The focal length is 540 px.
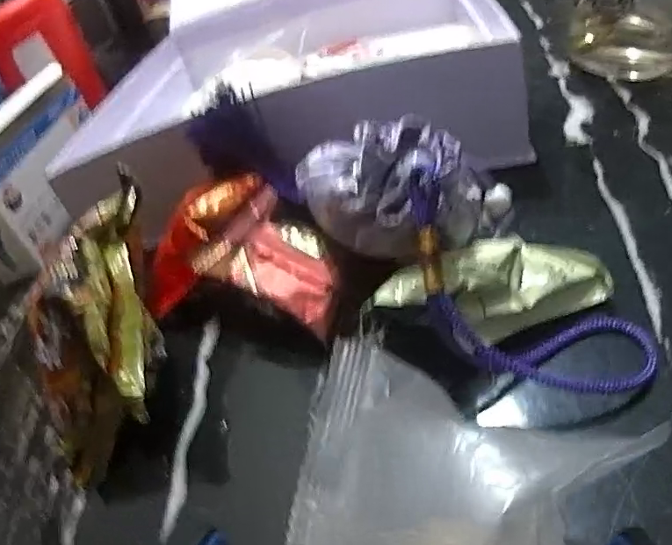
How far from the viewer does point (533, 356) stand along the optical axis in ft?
0.486

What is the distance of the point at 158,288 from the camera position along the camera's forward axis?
0.681 ft

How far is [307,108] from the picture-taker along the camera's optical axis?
0.713 feet

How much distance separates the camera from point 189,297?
22.3 centimetres

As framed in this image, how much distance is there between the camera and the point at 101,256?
6.74 inches

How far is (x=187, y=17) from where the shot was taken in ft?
1.310

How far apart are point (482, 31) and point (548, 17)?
0.149 metres

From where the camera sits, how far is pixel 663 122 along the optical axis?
23.0 cm

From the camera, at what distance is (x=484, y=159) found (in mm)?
228

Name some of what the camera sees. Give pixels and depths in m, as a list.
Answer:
- gold pouch (517, 282): 0.151 m
- purple drawstring pouch (386, 185): 0.142 m
- red foil pouch (254, 255): 0.185 m

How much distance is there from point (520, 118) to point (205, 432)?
0.568 ft

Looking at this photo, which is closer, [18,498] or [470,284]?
[470,284]

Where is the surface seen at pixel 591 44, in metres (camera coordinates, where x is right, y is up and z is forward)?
(0.139, 0.140, 0.270)

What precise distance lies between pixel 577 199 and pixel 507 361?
0.100 m

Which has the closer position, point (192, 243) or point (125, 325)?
point (125, 325)

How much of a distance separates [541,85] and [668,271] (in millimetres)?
165

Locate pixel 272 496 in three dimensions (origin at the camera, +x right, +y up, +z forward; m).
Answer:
(-0.019, -0.062, 0.143)

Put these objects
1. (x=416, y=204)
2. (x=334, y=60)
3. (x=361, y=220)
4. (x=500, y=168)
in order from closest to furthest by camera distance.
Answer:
(x=416, y=204)
(x=361, y=220)
(x=500, y=168)
(x=334, y=60)
